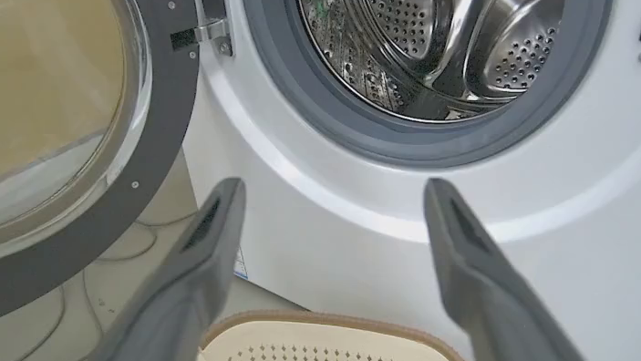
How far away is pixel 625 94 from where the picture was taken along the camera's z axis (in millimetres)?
325

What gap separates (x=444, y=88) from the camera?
79.4 centimetres

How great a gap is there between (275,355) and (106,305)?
0.370 metres

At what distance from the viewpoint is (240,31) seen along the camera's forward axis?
50.1 centimetres

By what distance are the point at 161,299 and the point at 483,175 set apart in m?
0.390

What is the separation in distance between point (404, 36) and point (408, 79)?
74 millimetres

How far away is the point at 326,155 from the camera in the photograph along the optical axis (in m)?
0.517

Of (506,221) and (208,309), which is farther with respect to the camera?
(506,221)

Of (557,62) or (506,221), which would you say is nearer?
(557,62)

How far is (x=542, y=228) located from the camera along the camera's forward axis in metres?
0.400

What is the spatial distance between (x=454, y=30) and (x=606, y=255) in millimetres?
476

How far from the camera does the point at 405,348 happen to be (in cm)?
49.9

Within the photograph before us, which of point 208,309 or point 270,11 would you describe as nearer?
point 208,309

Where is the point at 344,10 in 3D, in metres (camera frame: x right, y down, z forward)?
(0.040, -0.289, 0.751)

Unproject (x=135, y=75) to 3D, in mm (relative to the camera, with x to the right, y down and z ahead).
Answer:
(-189, -108, 457)

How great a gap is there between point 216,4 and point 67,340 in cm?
56.6

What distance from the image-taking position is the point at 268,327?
52.6 centimetres

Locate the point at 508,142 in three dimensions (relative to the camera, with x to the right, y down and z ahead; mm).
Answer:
(167, -34, 394)

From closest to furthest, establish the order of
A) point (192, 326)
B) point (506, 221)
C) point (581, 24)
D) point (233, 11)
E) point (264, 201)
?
1. point (192, 326)
2. point (581, 24)
3. point (506, 221)
4. point (233, 11)
5. point (264, 201)

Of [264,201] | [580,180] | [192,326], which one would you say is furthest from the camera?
[264,201]

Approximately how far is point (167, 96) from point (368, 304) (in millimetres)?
352

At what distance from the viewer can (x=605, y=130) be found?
1.131ft

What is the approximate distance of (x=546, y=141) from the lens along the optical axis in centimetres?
37.6
